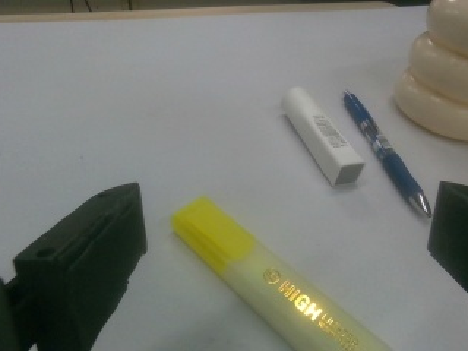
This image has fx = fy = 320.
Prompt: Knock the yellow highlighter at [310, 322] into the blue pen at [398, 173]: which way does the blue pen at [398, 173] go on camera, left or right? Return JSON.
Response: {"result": "right"}

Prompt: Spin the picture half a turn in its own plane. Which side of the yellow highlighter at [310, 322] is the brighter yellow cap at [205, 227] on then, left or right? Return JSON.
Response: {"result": "right"}

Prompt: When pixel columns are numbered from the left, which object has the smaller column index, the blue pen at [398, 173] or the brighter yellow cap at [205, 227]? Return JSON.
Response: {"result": "the brighter yellow cap"}

